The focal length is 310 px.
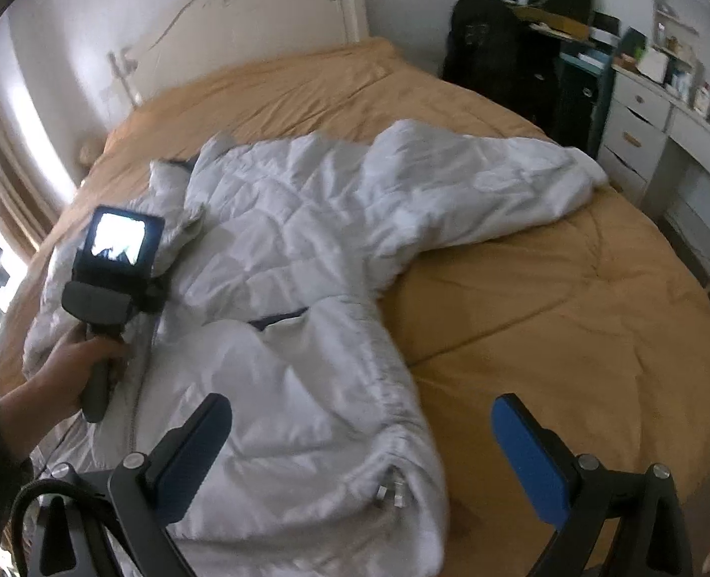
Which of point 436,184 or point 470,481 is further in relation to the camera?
point 436,184

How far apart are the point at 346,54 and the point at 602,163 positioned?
4.126 feet

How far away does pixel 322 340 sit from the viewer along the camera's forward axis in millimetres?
227

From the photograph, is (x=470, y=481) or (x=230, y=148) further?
(x=230, y=148)

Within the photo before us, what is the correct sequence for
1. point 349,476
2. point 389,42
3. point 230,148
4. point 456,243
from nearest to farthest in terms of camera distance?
point 349,476, point 456,243, point 230,148, point 389,42

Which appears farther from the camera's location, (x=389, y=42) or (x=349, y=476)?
(x=389, y=42)

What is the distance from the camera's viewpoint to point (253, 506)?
13.4cm

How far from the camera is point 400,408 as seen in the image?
0.181 meters

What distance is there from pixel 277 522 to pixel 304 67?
4.809 ft

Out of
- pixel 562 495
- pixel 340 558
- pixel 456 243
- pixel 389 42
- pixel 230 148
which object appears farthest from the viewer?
pixel 389 42

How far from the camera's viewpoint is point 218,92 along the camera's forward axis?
44.21 inches

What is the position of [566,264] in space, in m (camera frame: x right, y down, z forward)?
(0.234, -0.030, 0.283)

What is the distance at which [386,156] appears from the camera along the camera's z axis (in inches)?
14.15

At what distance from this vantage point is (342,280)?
25.6 cm

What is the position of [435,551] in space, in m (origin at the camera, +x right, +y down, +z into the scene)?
(0.042, 0.138, 0.113)

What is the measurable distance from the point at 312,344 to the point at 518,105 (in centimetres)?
144.5

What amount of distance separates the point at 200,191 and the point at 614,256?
60.6cm

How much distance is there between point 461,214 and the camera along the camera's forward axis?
295 mm

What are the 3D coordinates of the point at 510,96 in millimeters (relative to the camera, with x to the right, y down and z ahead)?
(677, -866, 1045)

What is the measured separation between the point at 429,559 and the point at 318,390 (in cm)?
12.9

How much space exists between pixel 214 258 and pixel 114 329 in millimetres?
145

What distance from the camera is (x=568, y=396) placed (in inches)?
7.81

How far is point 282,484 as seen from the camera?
0.493ft
